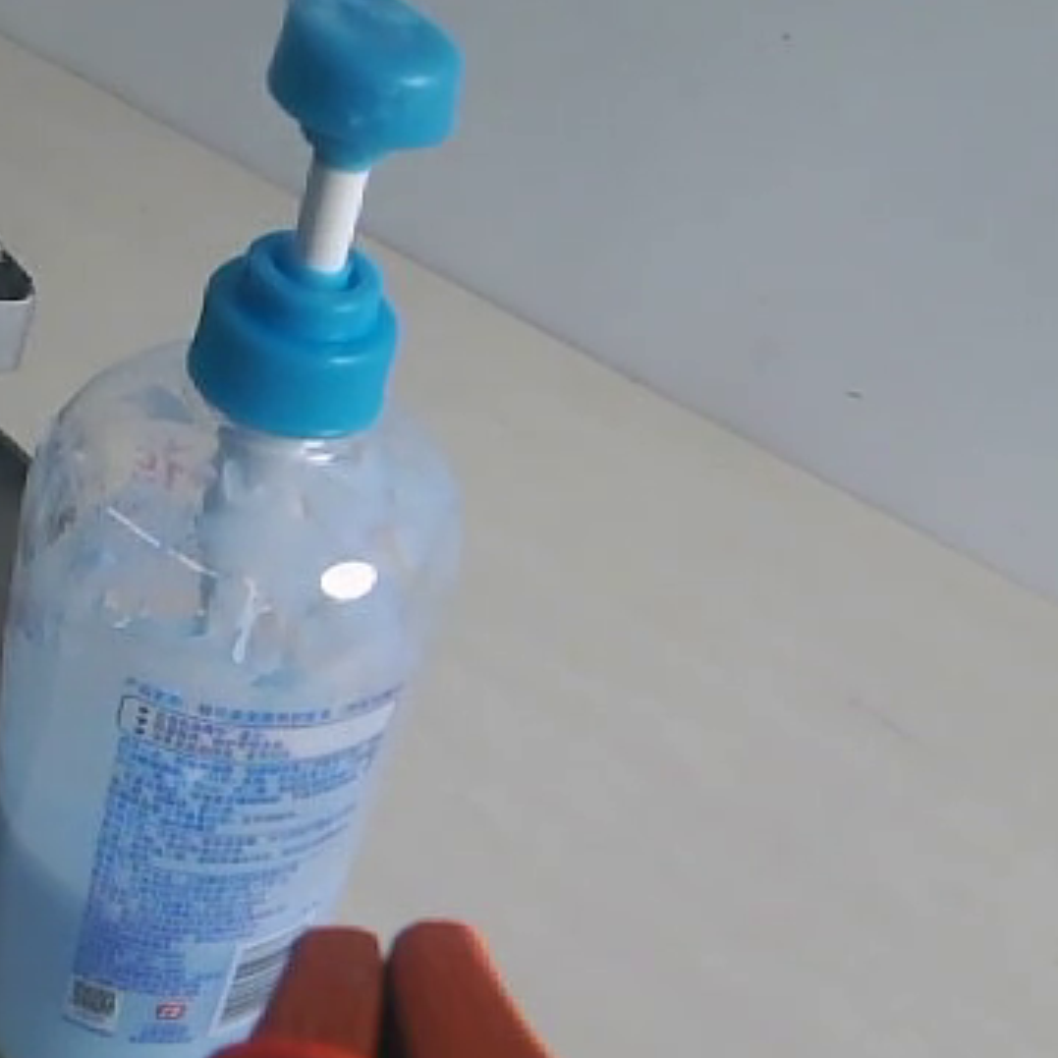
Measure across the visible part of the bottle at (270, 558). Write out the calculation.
Physical size ≈ 8.1 cm
Edges: (29, 473), (435, 617)
Apparent size = √((435 - 29)² + (617 - 473)²) = 431 px
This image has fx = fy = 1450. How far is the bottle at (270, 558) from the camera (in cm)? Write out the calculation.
Distance = focal length × physical size / apparent size = 1450 × 8.1 / 431 = 27.3 cm
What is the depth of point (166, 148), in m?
0.725
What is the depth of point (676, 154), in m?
0.617
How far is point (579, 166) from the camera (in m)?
0.641
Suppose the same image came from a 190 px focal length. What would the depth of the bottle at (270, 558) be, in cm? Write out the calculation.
Distance = focal length × physical size / apparent size = 190 × 8.1 / 431 = 3.6 cm
